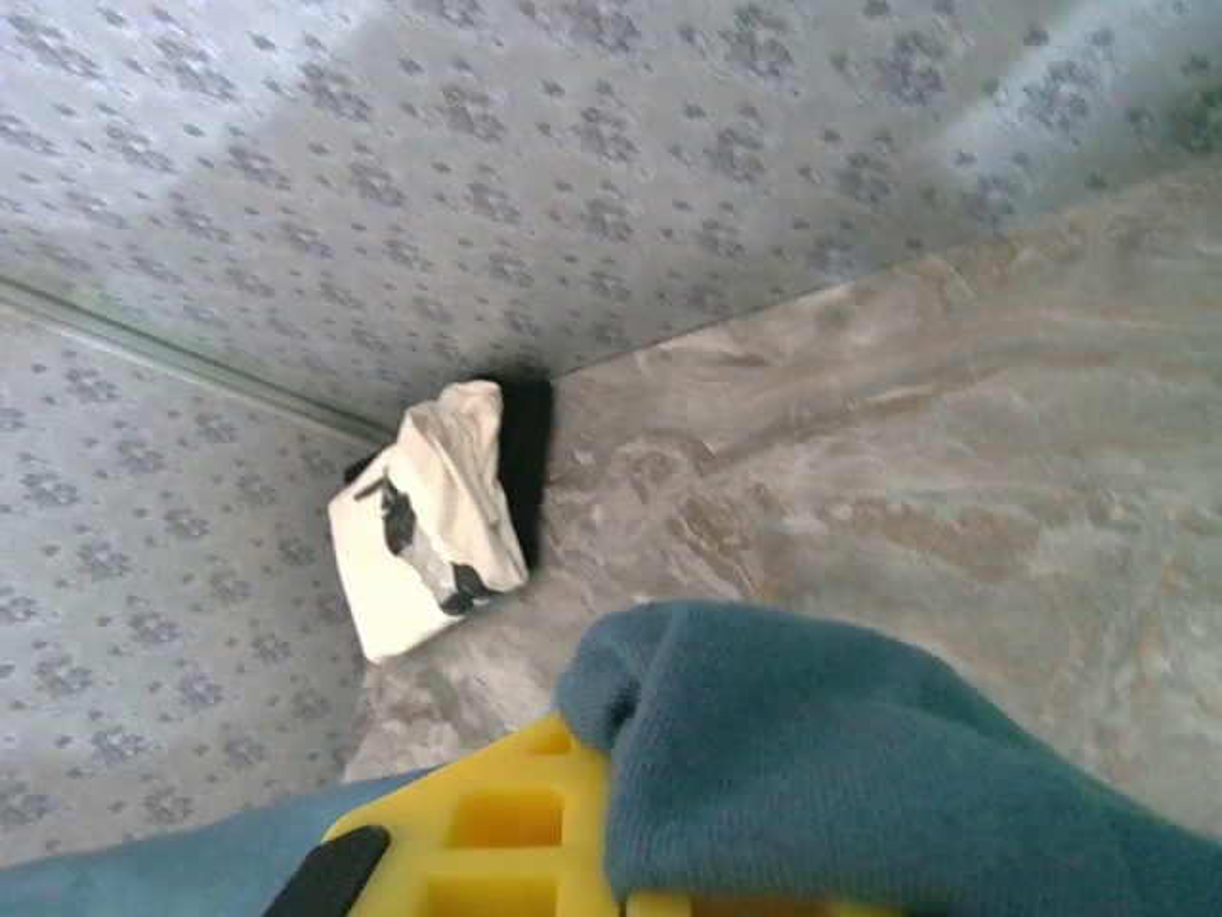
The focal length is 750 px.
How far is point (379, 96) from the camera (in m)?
0.469
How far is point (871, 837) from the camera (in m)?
0.059
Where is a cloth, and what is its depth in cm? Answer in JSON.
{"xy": [422, 526], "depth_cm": 76.5}
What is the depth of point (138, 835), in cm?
74.7
